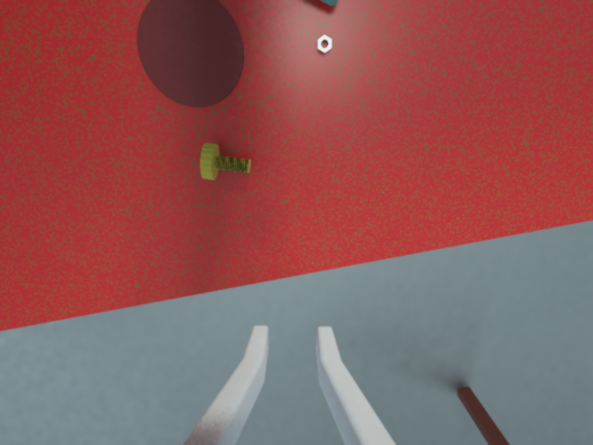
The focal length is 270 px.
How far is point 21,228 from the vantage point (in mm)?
333

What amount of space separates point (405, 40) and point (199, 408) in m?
2.033

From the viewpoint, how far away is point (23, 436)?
5.515 ft

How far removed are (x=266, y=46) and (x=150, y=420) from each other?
7.081ft

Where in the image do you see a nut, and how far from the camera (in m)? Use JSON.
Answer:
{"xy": [327, 41], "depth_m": 0.275}

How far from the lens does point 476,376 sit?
5.490 feet

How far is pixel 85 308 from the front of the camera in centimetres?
37.6

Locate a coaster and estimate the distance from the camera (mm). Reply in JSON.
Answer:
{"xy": [190, 50], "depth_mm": 273}

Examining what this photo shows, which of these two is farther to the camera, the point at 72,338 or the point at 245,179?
the point at 72,338

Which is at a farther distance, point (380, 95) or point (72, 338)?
point (72, 338)

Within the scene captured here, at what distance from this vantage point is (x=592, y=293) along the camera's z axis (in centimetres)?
149.1

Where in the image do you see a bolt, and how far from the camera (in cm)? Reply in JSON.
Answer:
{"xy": [217, 162], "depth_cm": 29.2}

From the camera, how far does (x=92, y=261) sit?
0.352 metres

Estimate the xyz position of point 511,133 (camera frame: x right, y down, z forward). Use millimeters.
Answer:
(251, -104, 319)

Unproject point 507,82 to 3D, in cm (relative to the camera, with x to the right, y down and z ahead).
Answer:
(23.1, -15.3, 30.0)

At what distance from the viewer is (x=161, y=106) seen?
293 mm

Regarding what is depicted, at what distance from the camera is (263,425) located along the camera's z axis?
1.743 m

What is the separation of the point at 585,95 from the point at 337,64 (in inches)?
11.15

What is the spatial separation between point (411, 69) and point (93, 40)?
0.324 metres
